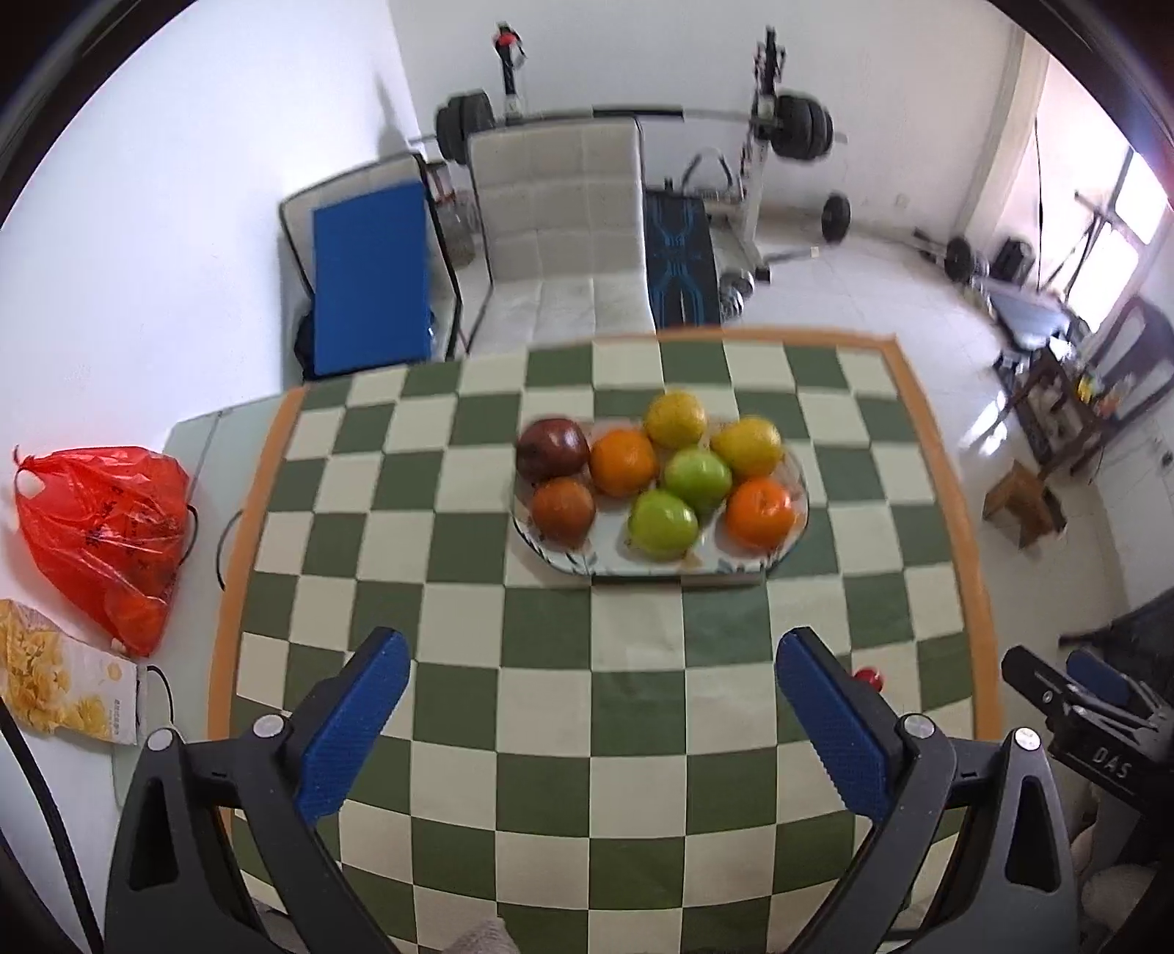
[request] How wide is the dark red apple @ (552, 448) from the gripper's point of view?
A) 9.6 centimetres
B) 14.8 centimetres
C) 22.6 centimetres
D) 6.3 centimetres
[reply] D) 6.3 centimetres
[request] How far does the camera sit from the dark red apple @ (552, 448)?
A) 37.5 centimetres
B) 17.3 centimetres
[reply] A) 37.5 centimetres
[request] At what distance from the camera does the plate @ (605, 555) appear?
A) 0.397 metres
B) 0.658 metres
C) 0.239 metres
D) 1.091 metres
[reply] A) 0.397 metres
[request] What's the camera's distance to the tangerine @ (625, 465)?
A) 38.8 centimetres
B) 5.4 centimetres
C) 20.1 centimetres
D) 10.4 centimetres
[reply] A) 38.8 centimetres
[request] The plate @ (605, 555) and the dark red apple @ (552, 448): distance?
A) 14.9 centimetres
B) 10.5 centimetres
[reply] B) 10.5 centimetres
